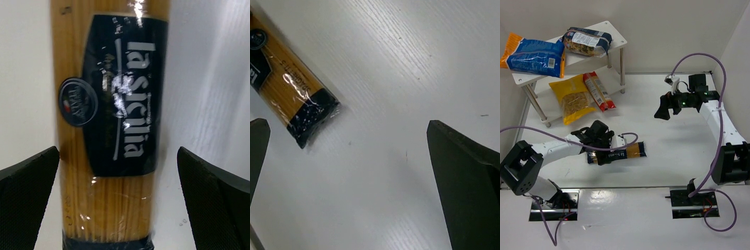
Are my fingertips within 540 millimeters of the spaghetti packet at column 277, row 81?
yep
